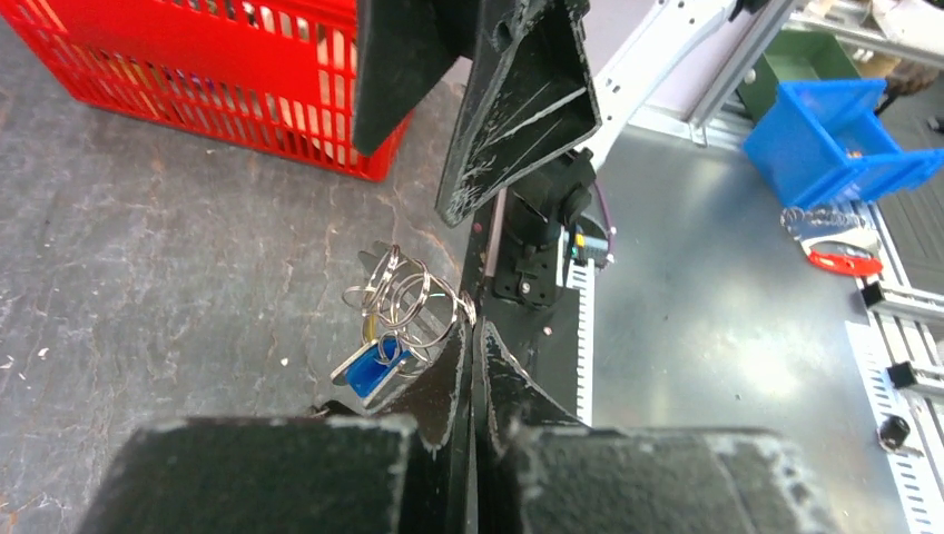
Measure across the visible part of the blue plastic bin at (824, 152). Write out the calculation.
Real span ≈ 17.4 cm
Opposite edges: (836, 80), (849, 200)
Apparent span = √((849 - 836)² + (200 - 80)²) = 121 px
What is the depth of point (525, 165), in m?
0.212
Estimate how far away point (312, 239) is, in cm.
53.0
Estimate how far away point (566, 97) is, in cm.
19.3
